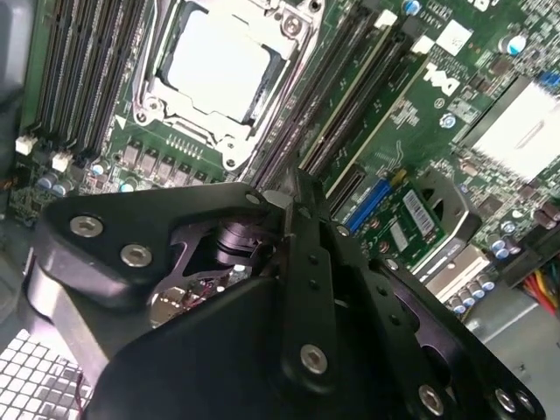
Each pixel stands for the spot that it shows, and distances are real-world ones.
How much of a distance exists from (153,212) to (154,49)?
0.399ft

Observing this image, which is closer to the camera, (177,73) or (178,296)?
(177,73)

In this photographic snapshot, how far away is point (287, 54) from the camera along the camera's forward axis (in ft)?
0.56

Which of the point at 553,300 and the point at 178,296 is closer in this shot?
the point at 553,300

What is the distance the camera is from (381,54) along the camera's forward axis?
0.556ft

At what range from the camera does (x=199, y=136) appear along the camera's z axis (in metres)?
0.20

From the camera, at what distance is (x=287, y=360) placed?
0.204 ft

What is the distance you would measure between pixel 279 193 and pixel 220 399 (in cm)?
9.6

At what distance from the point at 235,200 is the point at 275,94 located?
93 millimetres

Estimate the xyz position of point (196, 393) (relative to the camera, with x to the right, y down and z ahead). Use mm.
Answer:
(-13, 30, 56)

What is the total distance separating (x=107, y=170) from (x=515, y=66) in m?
0.23

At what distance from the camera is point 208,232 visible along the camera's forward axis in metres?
0.11

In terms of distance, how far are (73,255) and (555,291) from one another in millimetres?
247

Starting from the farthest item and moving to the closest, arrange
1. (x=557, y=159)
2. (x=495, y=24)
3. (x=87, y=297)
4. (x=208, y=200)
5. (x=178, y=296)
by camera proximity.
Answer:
1. (x=178, y=296)
2. (x=557, y=159)
3. (x=495, y=24)
4. (x=208, y=200)
5. (x=87, y=297)

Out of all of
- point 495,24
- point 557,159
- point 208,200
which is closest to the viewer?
point 208,200

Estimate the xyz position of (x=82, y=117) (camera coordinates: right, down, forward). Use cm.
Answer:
(-11.1, -5.1, 19.4)

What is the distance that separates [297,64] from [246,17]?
0.03 metres

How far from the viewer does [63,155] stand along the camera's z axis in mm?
193

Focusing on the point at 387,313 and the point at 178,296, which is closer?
the point at 387,313

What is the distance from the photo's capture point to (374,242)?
0.19m

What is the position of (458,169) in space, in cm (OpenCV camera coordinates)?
(10.6, -2.3, 20.4)

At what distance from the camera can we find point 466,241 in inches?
5.84

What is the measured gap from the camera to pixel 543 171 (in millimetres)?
203
